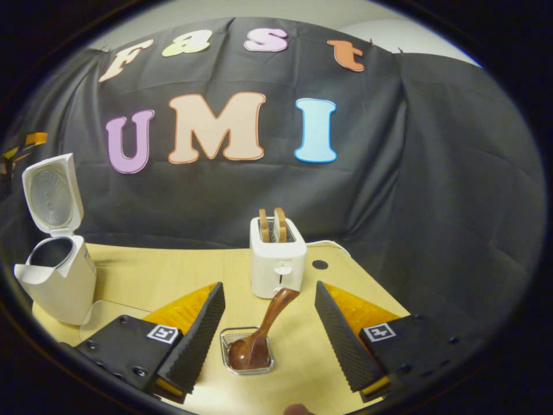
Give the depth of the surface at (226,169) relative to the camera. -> Depth: 26.6 inches.
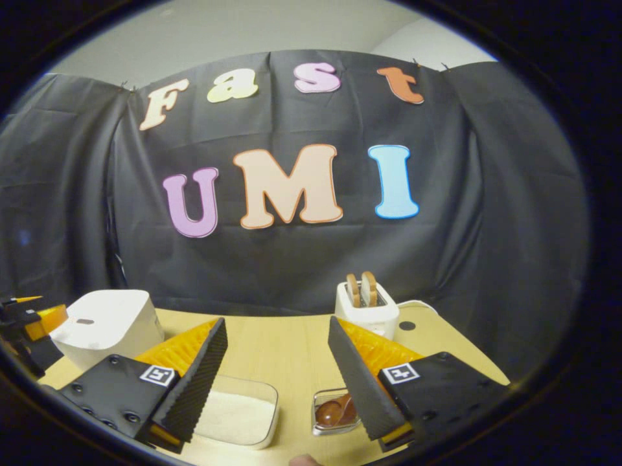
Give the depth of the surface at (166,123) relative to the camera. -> Depth: 24.2 inches.
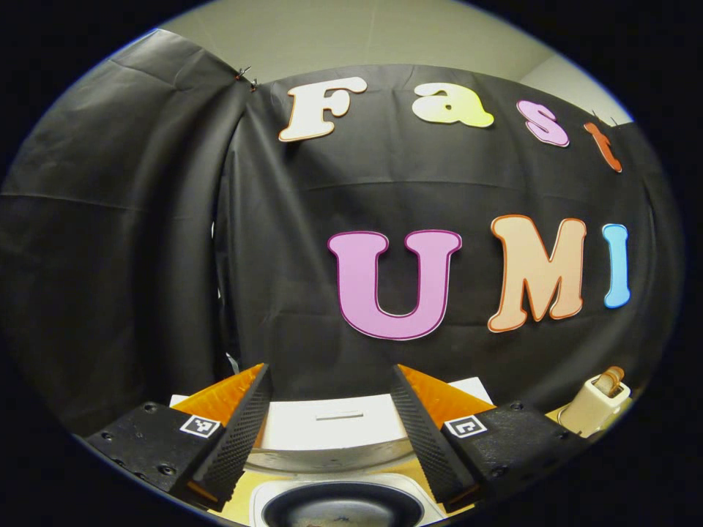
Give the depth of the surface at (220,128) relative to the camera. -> Depth: 19.9 inches.
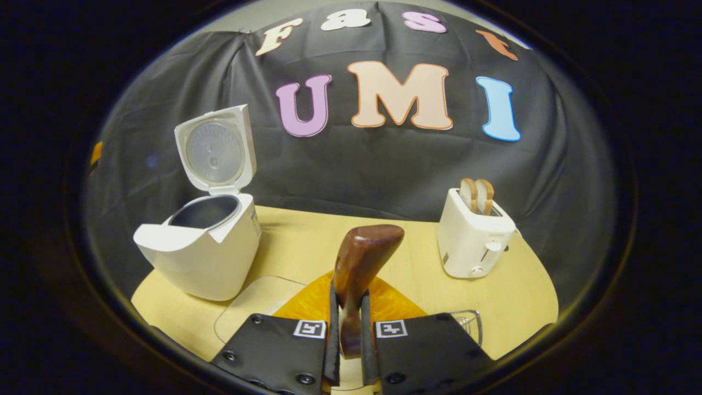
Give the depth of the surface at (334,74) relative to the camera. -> Depth: 19.1 inches.
